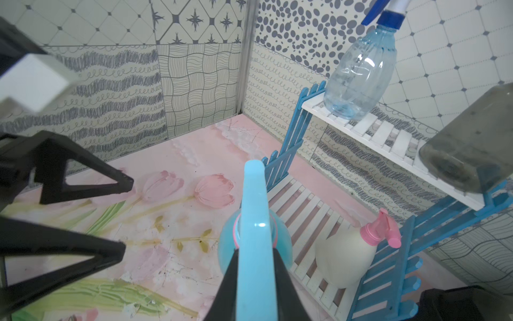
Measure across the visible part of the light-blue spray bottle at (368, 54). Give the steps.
Actual size ≈ 7.0 cm
Opposite edges: (351, 45), (393, 69)
Apparent size = √((393 - 351)² + (69 - 45)²) = 48 px
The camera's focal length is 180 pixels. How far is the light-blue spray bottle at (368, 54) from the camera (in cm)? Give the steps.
Depth = focal length · actual size / apparent size = 180 · 7.0 / 48 = 26.2 cm
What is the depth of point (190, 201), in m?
0.46
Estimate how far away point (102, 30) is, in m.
0.39
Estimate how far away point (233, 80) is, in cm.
74.1
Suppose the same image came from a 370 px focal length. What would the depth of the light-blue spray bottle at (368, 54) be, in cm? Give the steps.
Depth = focal length · actual size / apparent size = 370 · 7.0 / 48 = 54.0 cm
